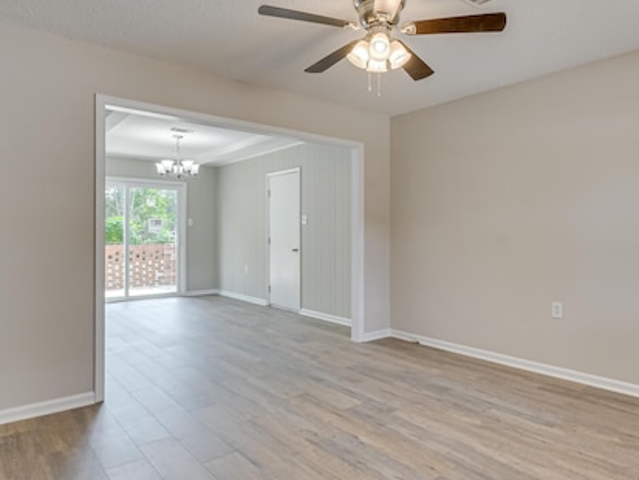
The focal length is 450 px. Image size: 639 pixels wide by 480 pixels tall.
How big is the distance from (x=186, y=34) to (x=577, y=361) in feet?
12.2

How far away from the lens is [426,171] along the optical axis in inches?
180

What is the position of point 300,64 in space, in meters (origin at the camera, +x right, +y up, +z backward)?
(-0.13, 1.36, -3.39)

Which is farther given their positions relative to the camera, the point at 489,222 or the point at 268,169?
the point at 268,169

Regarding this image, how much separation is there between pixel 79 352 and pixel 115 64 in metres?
2.01

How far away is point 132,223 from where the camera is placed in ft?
25.7

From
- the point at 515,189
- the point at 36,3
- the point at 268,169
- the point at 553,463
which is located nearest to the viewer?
the point at 553,463

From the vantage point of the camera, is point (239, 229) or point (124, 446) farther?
point (239, 229)

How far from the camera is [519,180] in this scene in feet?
12.2

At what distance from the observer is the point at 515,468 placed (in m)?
2.19

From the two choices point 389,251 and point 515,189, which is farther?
point 389,251

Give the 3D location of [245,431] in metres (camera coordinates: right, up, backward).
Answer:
(-0.42, -1.10, -2.69)

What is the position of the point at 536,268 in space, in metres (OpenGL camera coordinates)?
(1.83, -0.24, -3.62)

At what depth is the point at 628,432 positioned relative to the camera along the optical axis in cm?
250

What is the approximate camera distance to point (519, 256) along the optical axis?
148 inches

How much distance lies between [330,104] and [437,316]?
240cm

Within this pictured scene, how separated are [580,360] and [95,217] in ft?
12.2

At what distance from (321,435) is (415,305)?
2.39 meters

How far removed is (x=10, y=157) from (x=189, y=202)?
5382mm

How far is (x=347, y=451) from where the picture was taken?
2.42 meters

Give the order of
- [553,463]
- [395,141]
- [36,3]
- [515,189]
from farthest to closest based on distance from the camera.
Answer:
[395,141]
[515,189]
[36,3]
[553,463]

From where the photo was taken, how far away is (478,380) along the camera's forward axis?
347 cm

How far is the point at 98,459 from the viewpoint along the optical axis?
2.44 meters
